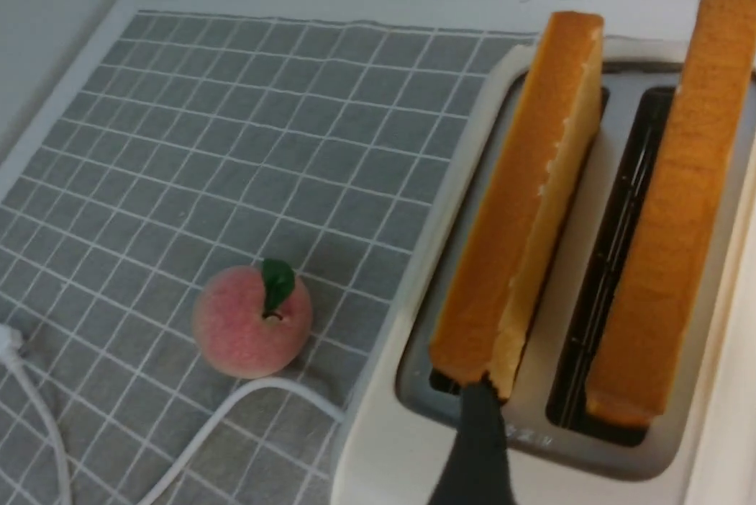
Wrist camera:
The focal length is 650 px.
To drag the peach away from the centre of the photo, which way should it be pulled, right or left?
left
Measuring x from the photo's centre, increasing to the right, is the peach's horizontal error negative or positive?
negative
